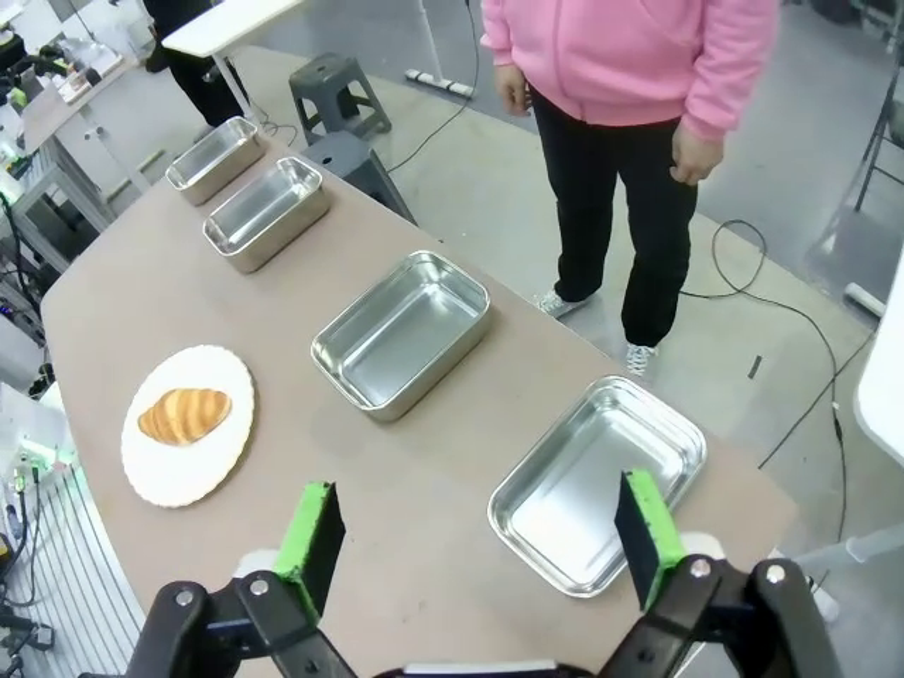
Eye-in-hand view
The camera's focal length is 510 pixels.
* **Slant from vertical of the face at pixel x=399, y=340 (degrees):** 89
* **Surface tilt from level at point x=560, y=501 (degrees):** 2
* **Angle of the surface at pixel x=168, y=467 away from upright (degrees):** 85
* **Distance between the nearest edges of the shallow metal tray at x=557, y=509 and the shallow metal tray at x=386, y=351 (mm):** 125
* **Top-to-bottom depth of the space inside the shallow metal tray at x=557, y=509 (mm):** 52
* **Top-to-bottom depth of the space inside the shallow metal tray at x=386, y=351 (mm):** 53
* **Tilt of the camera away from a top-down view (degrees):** 33
